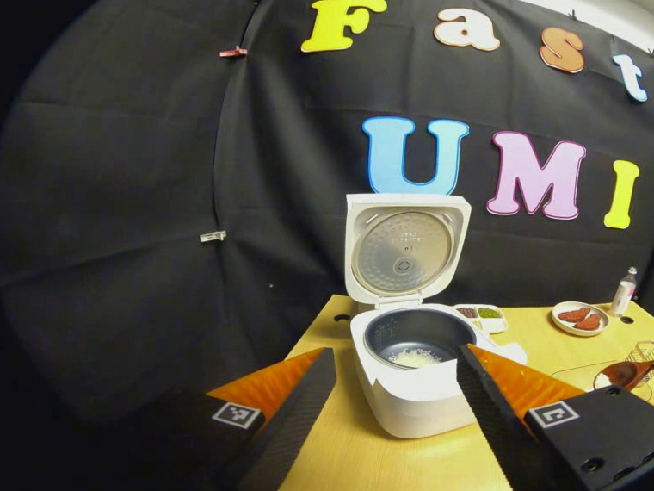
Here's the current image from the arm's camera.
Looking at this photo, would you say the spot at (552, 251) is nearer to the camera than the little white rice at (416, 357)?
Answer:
Nope
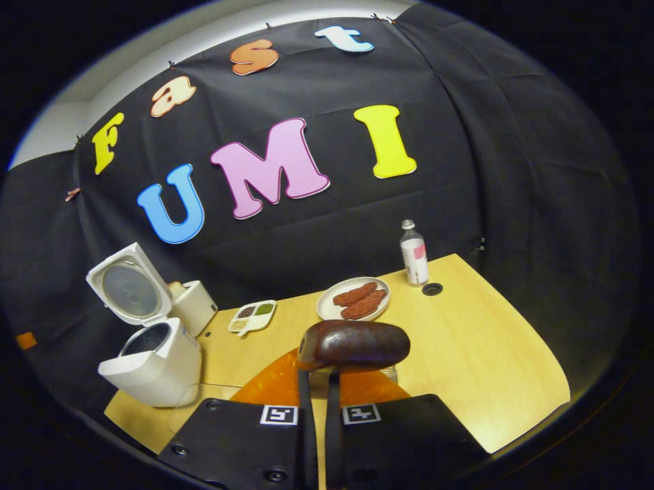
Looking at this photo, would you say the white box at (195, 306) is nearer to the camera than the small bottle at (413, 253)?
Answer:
Nope
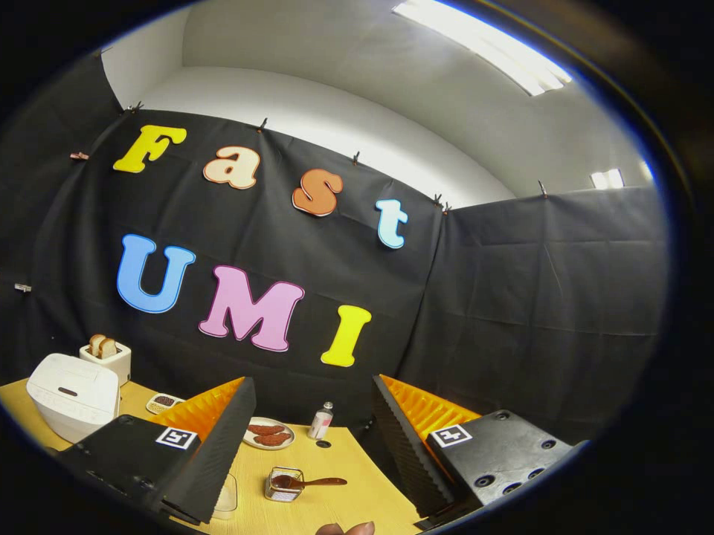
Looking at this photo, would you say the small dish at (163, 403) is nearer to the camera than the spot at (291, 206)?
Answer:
Yep
